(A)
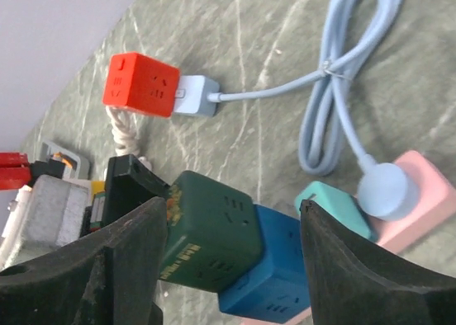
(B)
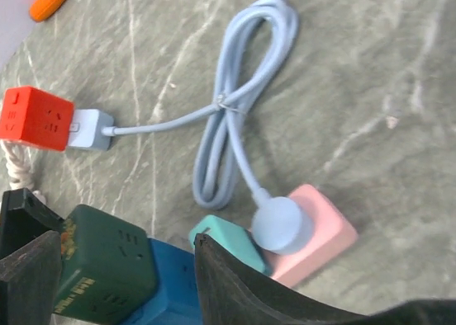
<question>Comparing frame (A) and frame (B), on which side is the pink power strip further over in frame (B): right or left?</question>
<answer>left</answer>
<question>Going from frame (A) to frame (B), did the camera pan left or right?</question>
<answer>right</answer>
